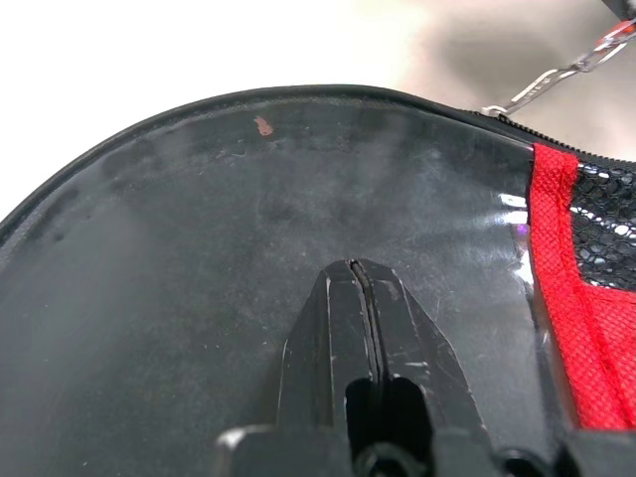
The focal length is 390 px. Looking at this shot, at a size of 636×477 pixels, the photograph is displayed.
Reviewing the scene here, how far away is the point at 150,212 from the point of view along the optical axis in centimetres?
12.0

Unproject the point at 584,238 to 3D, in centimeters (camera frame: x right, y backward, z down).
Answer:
(8.2, -11.9, -0.1)

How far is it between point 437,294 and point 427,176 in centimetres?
4.1

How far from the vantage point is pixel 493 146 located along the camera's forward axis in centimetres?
13.3

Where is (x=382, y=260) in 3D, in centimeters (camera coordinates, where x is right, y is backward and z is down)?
(1.8, -11.3, 0.6)

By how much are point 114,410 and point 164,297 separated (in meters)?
0.030

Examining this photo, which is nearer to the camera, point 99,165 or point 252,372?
point 252,372

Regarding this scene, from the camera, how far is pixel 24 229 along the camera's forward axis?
11.4 cm

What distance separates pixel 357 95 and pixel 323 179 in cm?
3.3

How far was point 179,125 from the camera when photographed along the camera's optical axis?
129mm

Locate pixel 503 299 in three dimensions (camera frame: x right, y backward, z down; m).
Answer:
(0.052, -0.110, 0.017)

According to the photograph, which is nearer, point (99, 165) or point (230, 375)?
point (230, 375)

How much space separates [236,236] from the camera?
116 mm

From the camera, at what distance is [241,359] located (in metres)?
0.100

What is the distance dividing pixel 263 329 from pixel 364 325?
0.041m

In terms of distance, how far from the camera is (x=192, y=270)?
0.362 feet

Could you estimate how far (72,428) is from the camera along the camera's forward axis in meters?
0.092

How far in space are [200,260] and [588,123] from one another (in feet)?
0.444

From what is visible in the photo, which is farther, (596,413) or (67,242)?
(67,242)

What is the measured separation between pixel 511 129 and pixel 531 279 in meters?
0.059

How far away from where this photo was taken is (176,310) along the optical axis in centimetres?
10.4
